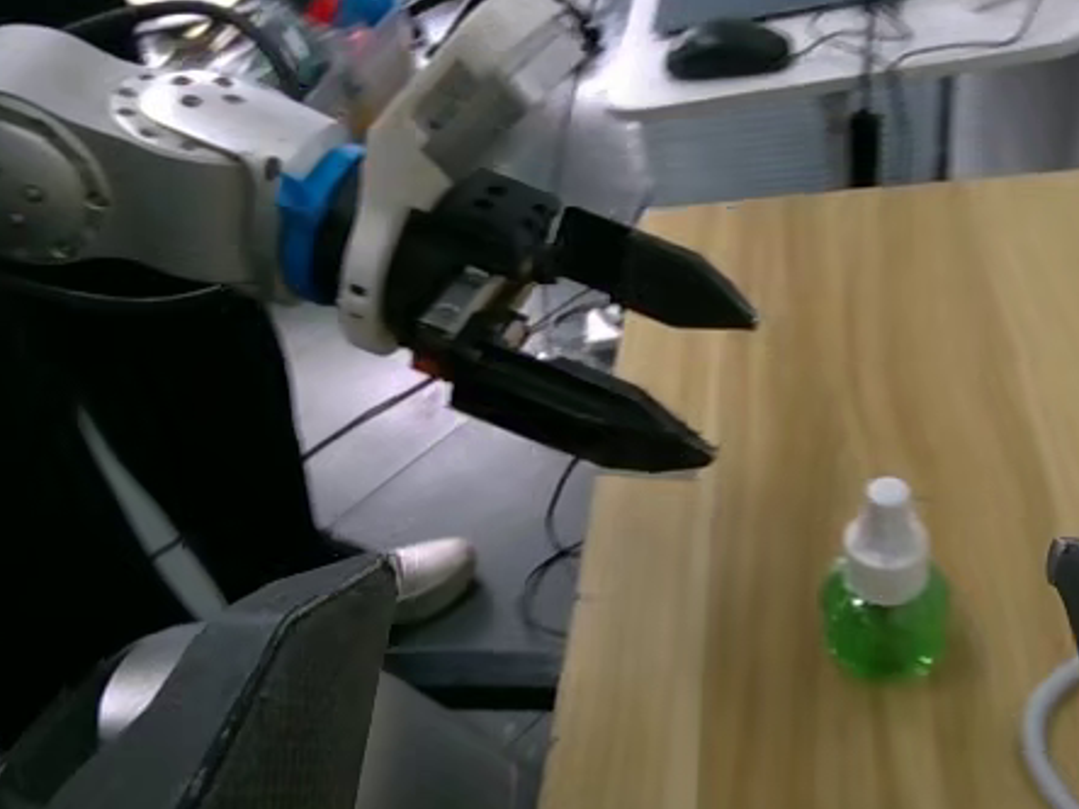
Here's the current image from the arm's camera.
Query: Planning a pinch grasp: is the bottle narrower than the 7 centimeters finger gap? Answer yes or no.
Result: Yes
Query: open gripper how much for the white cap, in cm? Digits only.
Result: 2.6
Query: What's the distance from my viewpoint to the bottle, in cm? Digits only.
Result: 31.0
